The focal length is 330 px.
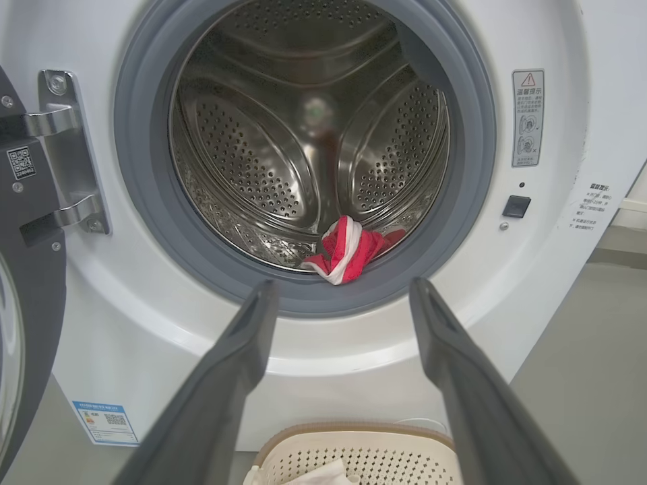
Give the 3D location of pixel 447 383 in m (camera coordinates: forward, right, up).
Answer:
(0.071, 0.028, -0.032)

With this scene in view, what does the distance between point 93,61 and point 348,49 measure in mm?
423

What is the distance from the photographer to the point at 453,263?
0.352m

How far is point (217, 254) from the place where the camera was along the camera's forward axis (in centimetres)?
38.3

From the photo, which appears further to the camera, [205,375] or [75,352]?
[75,352]

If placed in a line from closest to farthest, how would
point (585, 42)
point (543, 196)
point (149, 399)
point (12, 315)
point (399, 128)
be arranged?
point (12, 315) → point (585, 42) → point (543, 196) → point (149, 399) → point (399, 128)

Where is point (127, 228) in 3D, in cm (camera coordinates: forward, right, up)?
(33.0, -19.2, 1.4)

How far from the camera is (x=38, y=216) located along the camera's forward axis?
0.849 feet

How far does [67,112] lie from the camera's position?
0.269m

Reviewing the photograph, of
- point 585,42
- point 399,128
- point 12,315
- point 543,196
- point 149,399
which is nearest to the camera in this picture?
point 12,315

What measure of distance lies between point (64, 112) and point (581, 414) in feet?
3.208

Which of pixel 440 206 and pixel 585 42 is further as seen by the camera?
pixel 440 206

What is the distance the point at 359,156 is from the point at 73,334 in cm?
52.2

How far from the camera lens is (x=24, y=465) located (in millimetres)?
479

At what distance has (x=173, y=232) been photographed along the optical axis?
1.090 feet

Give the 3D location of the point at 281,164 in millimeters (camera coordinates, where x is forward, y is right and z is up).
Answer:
(673, -83, 156)

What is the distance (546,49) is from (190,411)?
0.332 metres

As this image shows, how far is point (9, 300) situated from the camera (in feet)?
0.548

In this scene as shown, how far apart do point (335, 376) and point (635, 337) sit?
1.041 m

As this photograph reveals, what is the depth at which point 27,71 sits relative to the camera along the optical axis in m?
0.257

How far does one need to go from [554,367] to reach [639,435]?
0.673 feet

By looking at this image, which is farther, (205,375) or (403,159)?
(403,159)

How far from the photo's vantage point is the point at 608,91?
24.6 centimetres
